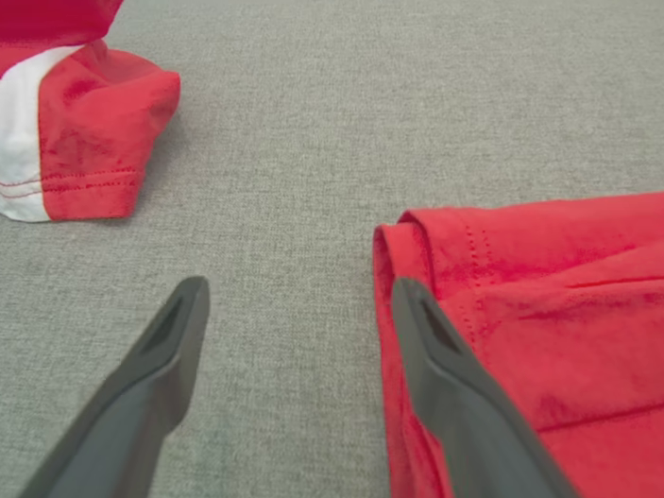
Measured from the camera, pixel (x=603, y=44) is 0.261 meters away.
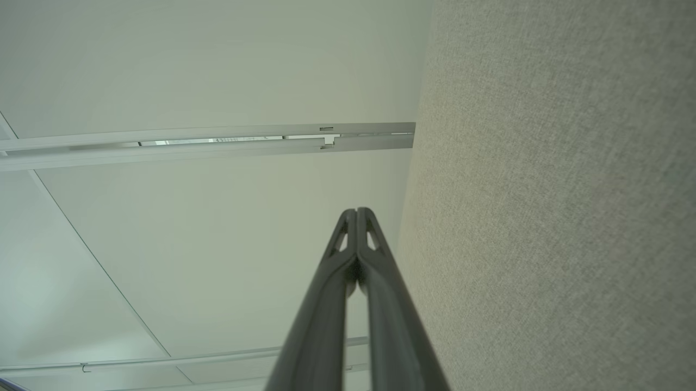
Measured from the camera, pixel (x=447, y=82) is 0.268 meters away.
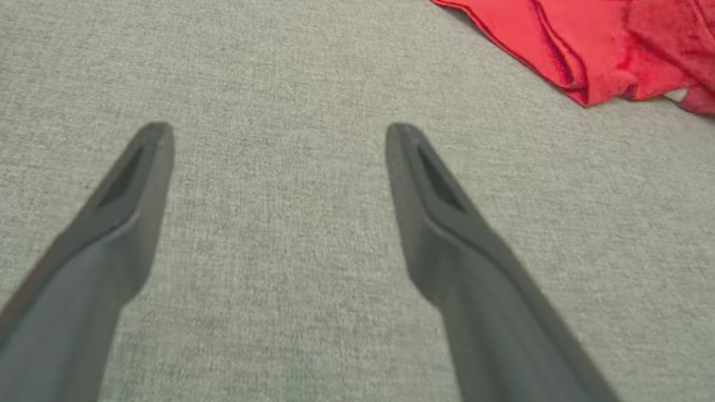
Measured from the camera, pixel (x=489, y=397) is 0.076 meters away.
